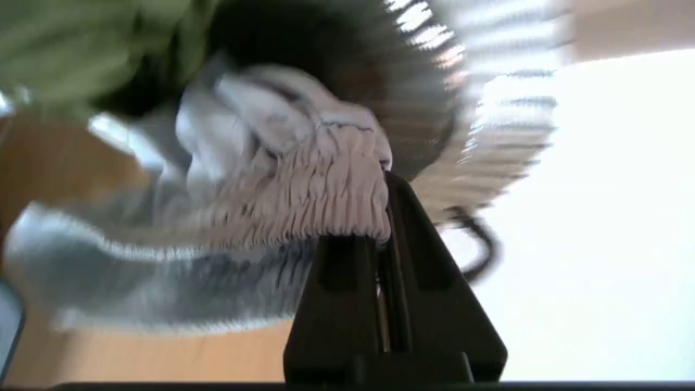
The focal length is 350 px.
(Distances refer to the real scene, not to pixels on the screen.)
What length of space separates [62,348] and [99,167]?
12.06 inches

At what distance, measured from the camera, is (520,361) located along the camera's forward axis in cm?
65.1

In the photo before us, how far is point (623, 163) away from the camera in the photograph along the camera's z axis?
0.61 metres

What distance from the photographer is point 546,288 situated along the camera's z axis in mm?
644

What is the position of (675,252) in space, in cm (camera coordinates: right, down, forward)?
(50.3, 8.8, 52.8)

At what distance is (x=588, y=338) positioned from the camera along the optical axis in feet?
1.92

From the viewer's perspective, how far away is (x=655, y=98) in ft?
1.93

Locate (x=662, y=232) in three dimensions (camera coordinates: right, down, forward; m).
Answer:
(0.499, 0.060, 0.546)

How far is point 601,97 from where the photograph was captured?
65.3 cm

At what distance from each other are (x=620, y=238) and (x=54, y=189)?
2.954ft

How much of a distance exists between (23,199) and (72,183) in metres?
0.06

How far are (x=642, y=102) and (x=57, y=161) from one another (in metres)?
0.95

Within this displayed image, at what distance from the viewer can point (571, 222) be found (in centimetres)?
63.7

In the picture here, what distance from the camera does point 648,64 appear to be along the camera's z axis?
597 mm

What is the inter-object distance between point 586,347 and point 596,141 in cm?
36.5

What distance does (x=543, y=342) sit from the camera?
63.0 centimetres

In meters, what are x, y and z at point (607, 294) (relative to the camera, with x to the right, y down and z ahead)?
(0.437, 0.168, 0.581)

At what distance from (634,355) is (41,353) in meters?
0.94
